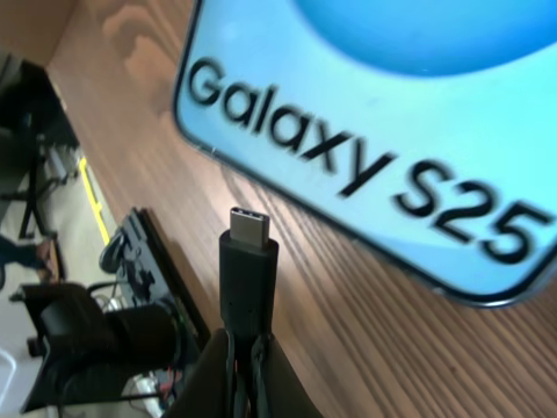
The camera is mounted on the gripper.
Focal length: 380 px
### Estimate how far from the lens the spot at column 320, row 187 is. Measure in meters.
Close to 0.062 meters.

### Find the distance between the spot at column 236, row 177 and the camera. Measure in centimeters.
Looks like 36.1 centimeters.

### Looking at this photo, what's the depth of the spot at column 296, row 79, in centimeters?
Approximately 6.1 centimeters.

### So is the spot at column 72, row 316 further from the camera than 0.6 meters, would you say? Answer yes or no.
No.

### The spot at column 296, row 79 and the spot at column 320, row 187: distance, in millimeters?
Approximately 18 millimeters.

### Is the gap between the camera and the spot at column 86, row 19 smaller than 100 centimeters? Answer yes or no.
Yes.

